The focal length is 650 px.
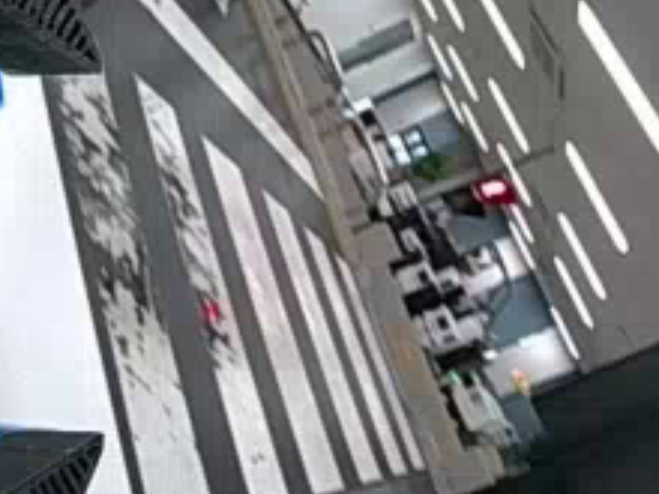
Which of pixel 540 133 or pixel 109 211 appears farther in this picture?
pixel 540 133

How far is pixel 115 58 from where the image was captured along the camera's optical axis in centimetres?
324.4

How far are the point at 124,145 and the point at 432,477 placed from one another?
15.853 ft

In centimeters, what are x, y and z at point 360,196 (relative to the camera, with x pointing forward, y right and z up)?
(794.7, 38.5, 62.3)

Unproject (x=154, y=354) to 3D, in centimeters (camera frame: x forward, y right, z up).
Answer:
(239.4, -64.3, -39.6)

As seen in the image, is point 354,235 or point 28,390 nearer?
point 28,390

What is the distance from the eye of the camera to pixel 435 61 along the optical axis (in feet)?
29.60

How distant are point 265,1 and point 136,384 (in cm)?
711.7

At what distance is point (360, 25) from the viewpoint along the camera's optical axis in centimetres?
892.5

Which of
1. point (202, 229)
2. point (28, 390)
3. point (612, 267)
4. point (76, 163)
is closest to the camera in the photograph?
point (28, 390)

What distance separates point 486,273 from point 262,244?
691.8cm

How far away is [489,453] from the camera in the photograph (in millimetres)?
7725

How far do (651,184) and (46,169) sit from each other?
503.8 cm

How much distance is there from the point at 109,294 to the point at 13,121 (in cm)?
159.8

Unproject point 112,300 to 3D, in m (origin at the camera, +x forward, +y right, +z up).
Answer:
(2.274, -0.756, -0.188)

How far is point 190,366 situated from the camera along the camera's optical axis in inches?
102.80

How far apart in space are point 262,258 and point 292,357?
2.215 feet

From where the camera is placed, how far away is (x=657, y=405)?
1.51 meters

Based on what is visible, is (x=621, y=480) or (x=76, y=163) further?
(x=76, y=163)

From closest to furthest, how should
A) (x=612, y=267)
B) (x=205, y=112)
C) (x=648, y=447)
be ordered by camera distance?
1. (x=648, y=447)
2. (x=205, y=112)
3. (x=612, y=267)

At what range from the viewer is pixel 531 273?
10478mm

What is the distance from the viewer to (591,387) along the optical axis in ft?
5.28

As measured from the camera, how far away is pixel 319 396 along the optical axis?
13.320ft
